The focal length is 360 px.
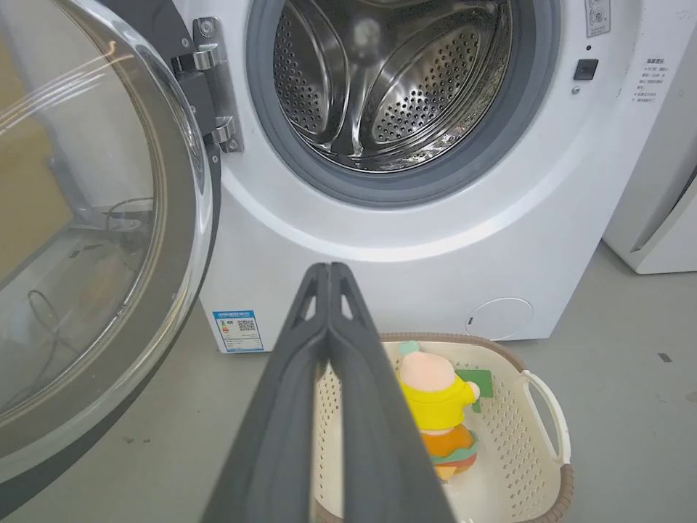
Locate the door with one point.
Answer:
(19, 240)

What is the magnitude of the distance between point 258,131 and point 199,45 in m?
0.106

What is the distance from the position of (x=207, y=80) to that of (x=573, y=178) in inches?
17.89

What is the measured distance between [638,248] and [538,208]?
53.0 centimetres

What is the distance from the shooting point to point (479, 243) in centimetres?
50.9

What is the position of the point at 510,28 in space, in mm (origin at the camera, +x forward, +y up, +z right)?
(385, 259, 180)

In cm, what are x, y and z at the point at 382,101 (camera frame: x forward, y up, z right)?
(74.8, 34.1, 7.1)

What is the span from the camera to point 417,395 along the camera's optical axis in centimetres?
47.6

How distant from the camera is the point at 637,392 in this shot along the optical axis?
0.604 meters

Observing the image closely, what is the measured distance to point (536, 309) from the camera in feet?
1.984

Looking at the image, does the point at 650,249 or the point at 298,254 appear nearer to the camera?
the point at 298,254

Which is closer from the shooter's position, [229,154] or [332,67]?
[229,154]

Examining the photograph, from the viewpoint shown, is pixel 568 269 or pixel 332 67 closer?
pixel 568 269

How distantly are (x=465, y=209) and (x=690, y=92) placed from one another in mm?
541

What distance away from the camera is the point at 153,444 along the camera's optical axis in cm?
55.4

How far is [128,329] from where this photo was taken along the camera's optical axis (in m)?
0.291

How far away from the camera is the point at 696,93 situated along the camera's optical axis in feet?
2.020

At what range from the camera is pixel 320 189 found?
47.0 cm
